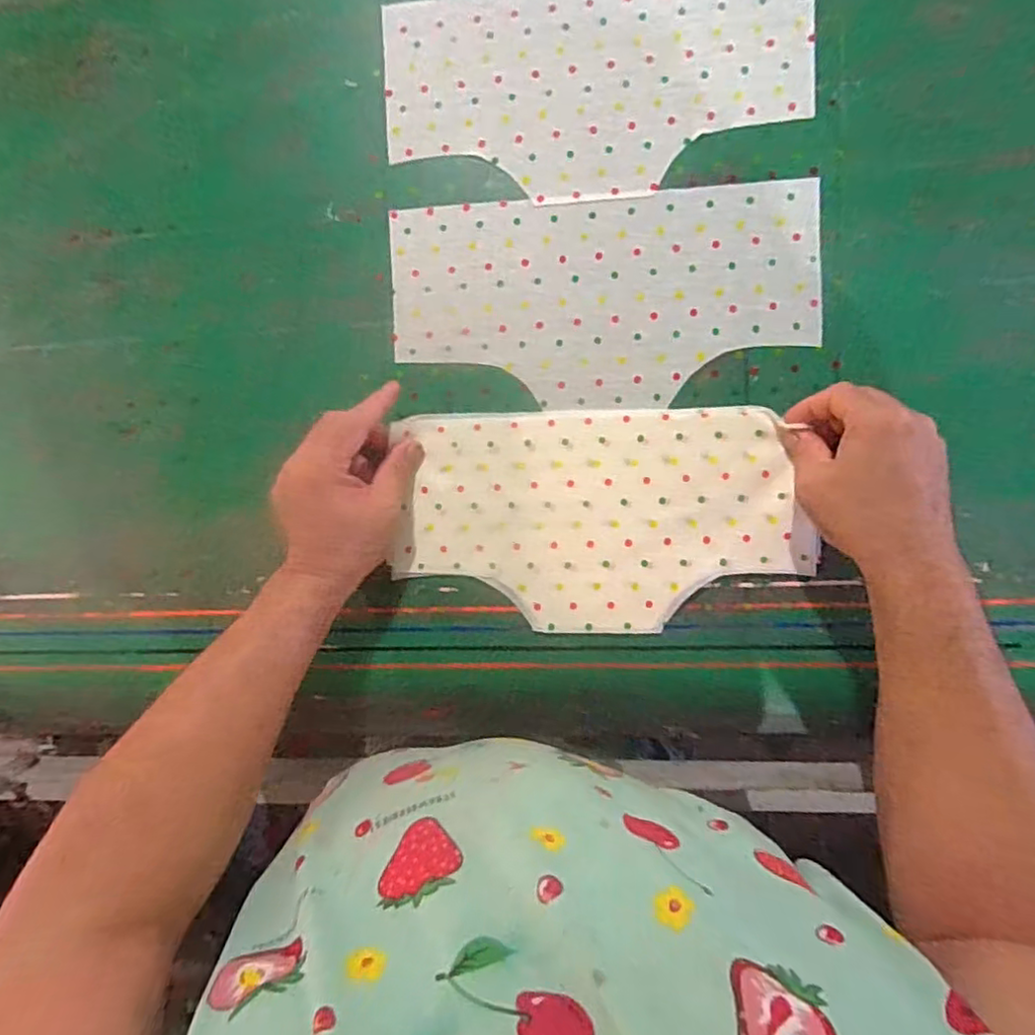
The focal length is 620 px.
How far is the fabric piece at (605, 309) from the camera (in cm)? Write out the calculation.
Edge pixels: (393, 319), (822, 287)
True span ≈ 33.1 cm
Span in the image = √((822 − 393)² + (319 − 287)²) = 430 px
Depth = focal length × true span ÷ span in the image = 620 × 33.1 ÷ 430 = 47.7 cm
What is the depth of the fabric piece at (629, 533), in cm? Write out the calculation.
Edge pixels: (394, 547), (819, 541)
True span ≈ 33.0 cm
Span in the image = √((819 − 394)² + (547 − 541)²) = 425 px
Depth = focal length × true span ÷ span in the image = 620 × 33.0 ÷ 425 = 48.1 cm
